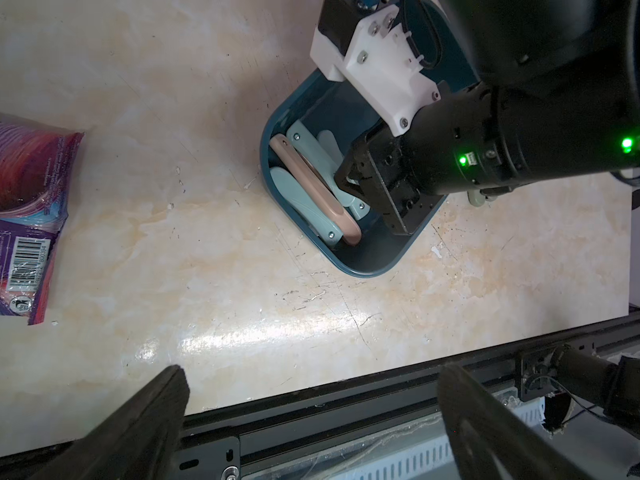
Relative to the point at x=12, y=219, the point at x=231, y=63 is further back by 2.8 in.
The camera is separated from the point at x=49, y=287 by 7.9 in.
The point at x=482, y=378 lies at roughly 15.6 in from the camera.
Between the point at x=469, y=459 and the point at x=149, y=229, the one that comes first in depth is the point at x=469, y=459.
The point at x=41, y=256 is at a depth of 7.3 in.
